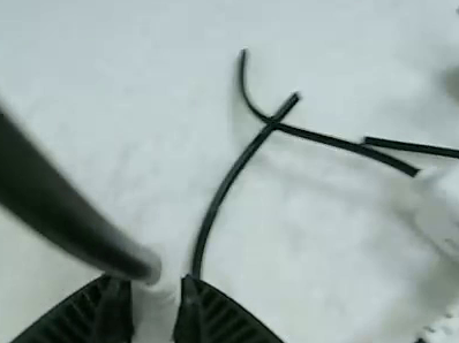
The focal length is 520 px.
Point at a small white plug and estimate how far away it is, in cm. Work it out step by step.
Pixel: (150, 335)
Opposite edges: (131, 301), (178, 305)
Apparent span = √((178 − 131)² + (305 − 301)²) = 47 px
True span ≈ 1.1 cm
Distance from the camera = focal length × true span / apparent span = 520 × 1.1 / 47 = 12.2 cm
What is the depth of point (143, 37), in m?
0.31
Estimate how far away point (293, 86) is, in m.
0.27
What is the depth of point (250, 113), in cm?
26.2
